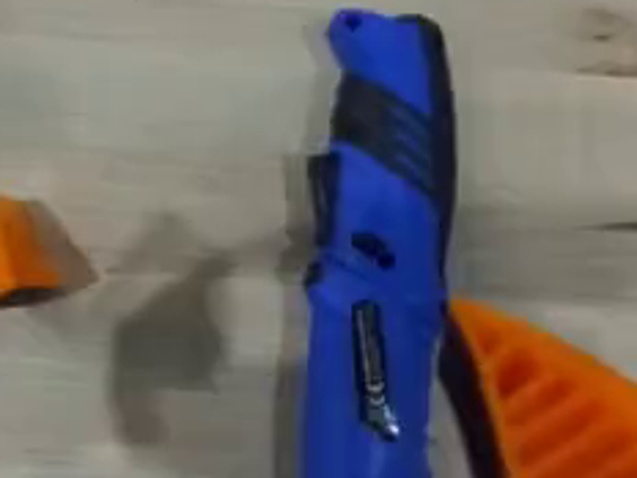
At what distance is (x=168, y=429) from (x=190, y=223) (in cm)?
8.3

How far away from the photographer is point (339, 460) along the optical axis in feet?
1.19

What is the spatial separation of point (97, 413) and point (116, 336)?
3.2 centimetres

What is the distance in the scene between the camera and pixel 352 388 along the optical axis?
36.3 cm

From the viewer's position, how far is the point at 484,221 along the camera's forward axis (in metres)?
0.41

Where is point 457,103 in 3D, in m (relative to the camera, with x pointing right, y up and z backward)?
(0.054, 0.054, -0.413)

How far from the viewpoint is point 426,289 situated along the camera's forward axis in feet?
1.22

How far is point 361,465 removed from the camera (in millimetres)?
362

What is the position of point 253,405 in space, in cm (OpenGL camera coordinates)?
(-2.7, -6.7, -40.1)

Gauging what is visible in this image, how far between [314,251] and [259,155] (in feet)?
0.17

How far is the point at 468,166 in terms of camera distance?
0.41 metres

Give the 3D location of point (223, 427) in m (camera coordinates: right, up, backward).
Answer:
(-0.039, -0.076, -0.400)

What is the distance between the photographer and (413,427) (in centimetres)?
36.7

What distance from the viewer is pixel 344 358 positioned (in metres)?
0.36

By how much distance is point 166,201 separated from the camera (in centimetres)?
40.1

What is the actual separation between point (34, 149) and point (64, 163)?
0.53 inches
